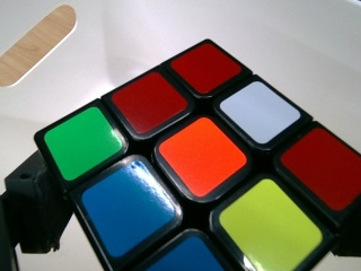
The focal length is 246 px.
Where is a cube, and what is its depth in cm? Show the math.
Location: (204, 164)
Opposite edges: (178, 130), (226, 189)
Apparent span = sqrt((226 - 178)^2 + (189 - 130)^2) = 76 px
Real span: about 2.2 cm
Distance from the camera = focal length * real span / apparent span = 246 * 2.2 / 76 = 7.1 cm
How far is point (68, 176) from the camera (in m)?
0.068
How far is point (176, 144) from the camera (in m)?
0.071
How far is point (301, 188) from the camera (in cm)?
6.4
